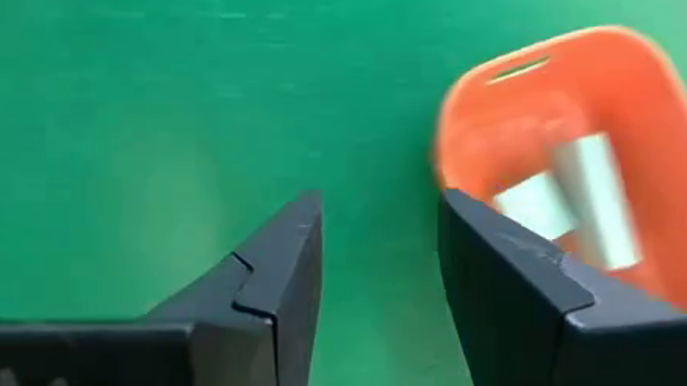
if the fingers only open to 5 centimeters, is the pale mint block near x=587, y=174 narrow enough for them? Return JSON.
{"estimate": true}

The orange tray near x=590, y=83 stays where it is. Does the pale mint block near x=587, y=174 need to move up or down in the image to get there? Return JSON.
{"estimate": "up"}

